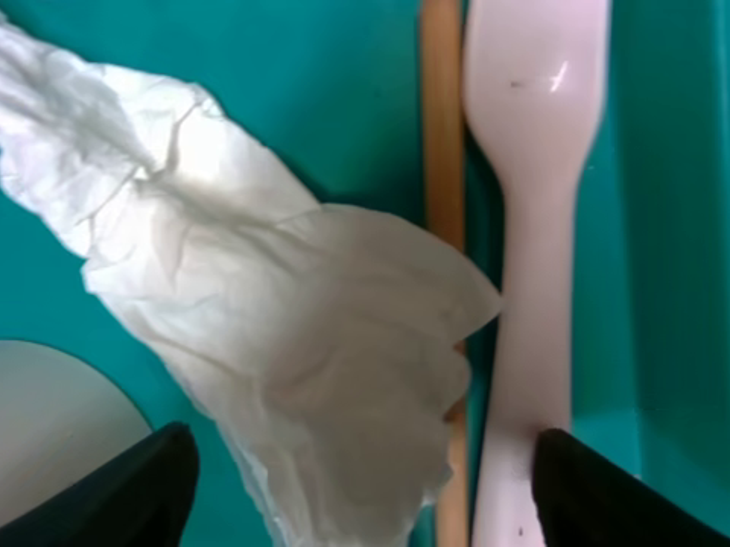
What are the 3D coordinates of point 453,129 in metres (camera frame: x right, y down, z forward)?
(0.016, -0.027, 0.091)

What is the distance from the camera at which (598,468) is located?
7.5 centimetres

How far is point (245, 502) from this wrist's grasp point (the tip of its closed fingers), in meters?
0.041

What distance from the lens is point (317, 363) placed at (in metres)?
0.087

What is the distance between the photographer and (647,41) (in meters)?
0.082

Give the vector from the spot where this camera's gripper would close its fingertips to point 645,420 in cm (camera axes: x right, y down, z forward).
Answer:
(5.9, -0.4, 0.6)

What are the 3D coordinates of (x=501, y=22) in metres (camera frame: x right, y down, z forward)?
(0.023, -0.043, 0.085)

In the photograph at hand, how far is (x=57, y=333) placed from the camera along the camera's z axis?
4.51 inches

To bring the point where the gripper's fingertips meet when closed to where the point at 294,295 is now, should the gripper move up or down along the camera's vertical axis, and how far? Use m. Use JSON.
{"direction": "up", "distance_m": 0.030}

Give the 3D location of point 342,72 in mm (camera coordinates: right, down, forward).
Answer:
(-4, -39, 95)

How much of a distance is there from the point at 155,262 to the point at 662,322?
0.307 feet

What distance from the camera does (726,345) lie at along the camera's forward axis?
8.4 cm

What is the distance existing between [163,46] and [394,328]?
7.2 cm

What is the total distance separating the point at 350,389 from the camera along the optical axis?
8.8cm

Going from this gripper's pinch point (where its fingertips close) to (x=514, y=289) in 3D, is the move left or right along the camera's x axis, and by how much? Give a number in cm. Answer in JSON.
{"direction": "right", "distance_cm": 2.9}

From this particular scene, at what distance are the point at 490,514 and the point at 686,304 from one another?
56mm

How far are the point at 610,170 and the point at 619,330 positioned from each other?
0.032 meters

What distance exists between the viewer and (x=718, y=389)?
87 mm

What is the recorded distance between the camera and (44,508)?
61 mm

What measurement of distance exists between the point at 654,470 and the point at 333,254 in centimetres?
8.1

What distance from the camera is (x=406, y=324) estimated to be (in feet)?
0.288
